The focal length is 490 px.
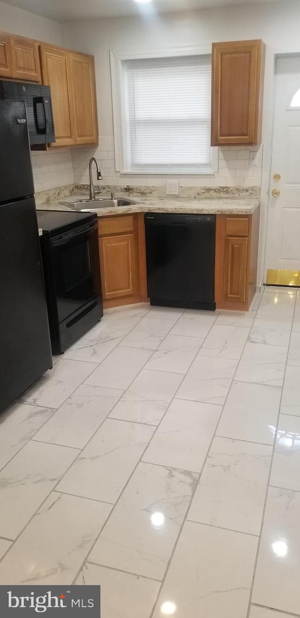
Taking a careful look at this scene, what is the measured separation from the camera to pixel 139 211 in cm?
410

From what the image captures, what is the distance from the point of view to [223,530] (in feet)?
6.16

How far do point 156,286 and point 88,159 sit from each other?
4.87 feet

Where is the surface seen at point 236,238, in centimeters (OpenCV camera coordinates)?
(70, -57, 394)

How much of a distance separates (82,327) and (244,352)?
123 centimetres

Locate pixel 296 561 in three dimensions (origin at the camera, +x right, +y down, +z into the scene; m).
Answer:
(0.52, 0.90, 1.73)

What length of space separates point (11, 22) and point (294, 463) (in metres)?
3.69

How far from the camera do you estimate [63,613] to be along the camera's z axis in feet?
5.29

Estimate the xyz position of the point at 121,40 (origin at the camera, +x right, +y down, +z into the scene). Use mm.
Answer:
(-252, -2386, 4320)

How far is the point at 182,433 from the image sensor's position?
252 cm

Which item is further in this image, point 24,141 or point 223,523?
point 24,141

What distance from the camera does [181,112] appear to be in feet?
14.5

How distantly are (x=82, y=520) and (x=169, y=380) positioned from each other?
49.1 inches

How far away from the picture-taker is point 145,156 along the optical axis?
4.67m

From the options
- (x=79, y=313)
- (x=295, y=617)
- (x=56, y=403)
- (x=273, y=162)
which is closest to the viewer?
(x=295, y=617)

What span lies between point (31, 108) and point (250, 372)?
7.69 ft

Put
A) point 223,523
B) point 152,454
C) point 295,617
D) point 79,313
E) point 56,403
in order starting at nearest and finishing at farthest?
point 295,617
point 223,523
point 152,454
point 56,403
point 79,313

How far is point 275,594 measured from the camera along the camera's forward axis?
162 centimetres

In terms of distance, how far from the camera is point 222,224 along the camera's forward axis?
392cm

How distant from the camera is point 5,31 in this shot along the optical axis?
364cm

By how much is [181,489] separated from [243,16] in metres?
3.72

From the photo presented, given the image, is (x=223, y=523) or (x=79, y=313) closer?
(x=223, y=523)

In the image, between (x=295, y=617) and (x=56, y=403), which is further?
(x=56, y=403)
